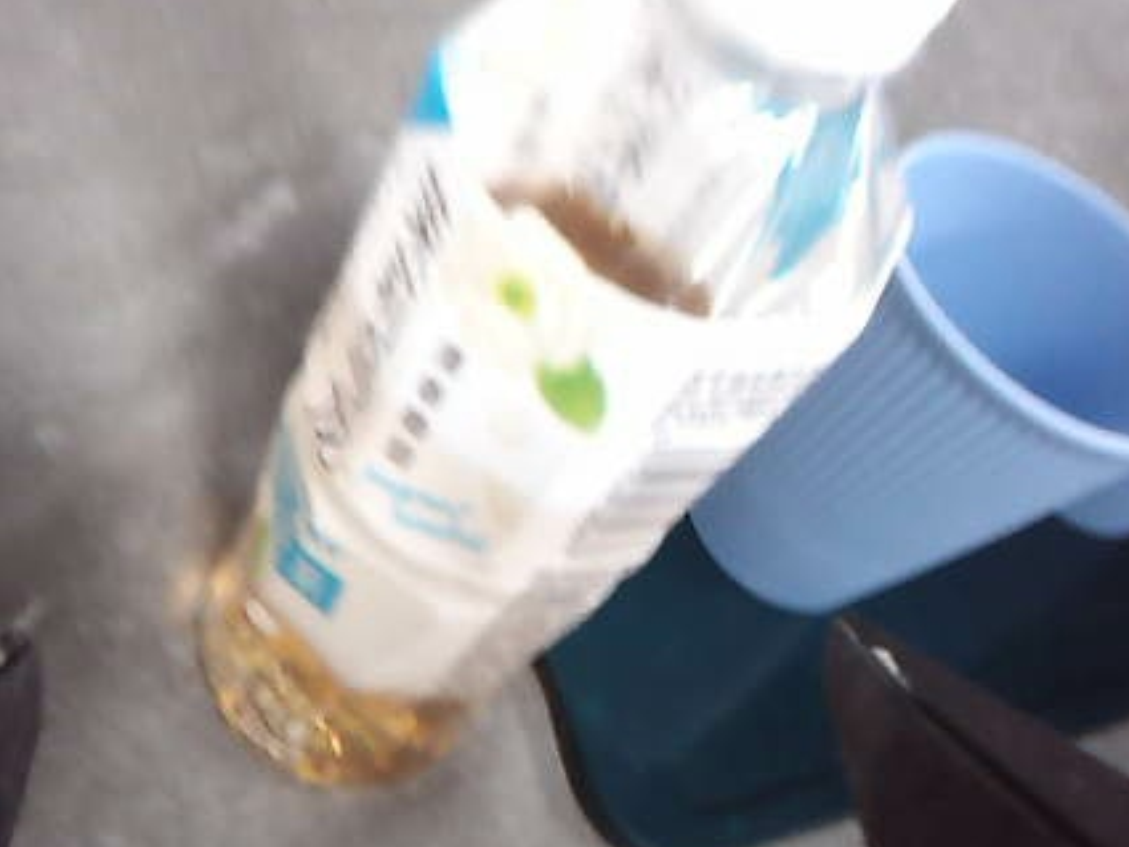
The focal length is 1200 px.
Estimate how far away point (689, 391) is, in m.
0.138
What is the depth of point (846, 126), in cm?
13.1
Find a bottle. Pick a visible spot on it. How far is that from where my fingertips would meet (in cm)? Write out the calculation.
Where the fingertips would meet: pixel (447, 662), depth ≈ 12.3 cm
Bottle: pixel (633, 224), depth ≈ 13.8 cm
Ahead = object depth - fingertip depth = 13.8 - 12.3 = 1.5 cm
Right of the fingertips ≈ 2.1 cm
Down from the fingertips ≈ -4.7 cm
Straight-line distance = sqrt(ahead^2 + right^2 + down^2) = sqrt(1.5^2 + 2.1^2 + (-4.7)^2) = 5.4 cm
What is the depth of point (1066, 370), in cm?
28.9
